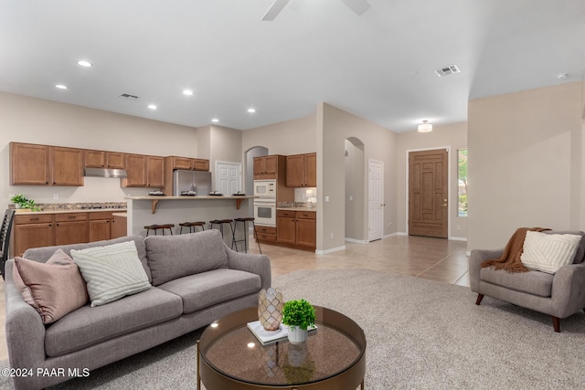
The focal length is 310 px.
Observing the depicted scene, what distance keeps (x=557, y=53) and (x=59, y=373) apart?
5.86 m

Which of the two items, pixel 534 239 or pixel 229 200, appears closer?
pixel 534 239

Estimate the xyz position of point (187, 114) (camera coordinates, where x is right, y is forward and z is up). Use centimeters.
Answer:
(-239, 702, 183)

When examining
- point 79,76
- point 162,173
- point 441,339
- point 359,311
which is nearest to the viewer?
point 441,339

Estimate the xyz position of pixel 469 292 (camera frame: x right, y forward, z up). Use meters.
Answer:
(2.19, 3.81, -1.21)

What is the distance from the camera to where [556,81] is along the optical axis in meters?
4.85

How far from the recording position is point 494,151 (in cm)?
549

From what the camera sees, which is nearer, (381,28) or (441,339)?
(441,339)

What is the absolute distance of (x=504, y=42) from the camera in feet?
11.8

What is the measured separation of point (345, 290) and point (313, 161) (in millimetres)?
3592

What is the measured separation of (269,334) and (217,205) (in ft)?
13.2

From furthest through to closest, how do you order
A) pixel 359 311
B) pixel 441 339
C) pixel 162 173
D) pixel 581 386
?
pixel 162 173 > pixel 359 311 > pixel 441 339 > pixel 581 386

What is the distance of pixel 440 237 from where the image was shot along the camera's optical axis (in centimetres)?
830

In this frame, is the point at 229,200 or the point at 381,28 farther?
the point at 229,200

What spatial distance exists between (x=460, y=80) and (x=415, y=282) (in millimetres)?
3213

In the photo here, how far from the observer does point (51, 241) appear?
18.1ft

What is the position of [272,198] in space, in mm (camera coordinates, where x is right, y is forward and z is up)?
(-472, 7395, -88)

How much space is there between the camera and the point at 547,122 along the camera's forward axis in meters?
5.03

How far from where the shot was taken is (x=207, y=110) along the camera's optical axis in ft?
21.8

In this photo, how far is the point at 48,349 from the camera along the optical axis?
5.68ft

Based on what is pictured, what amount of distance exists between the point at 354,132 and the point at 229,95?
3.00m

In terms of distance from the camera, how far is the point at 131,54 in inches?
156

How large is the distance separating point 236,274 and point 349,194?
18.7ft
